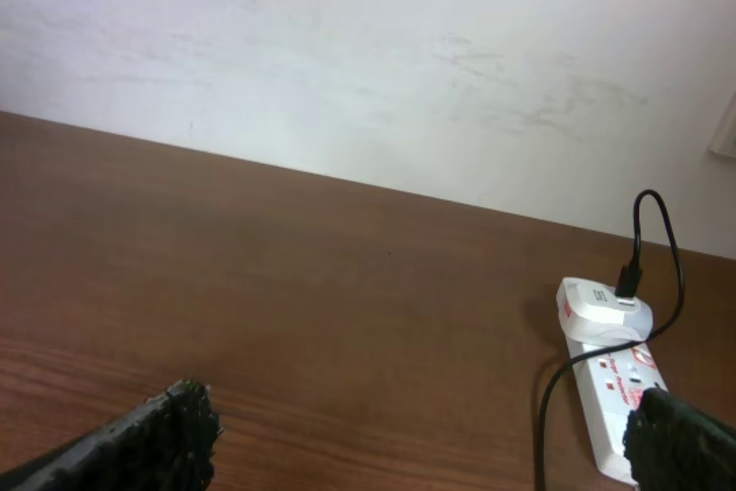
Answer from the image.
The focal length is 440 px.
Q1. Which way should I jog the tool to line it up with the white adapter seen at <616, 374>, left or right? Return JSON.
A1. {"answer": "right"}

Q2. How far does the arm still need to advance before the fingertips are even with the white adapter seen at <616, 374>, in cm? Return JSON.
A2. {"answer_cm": 19}

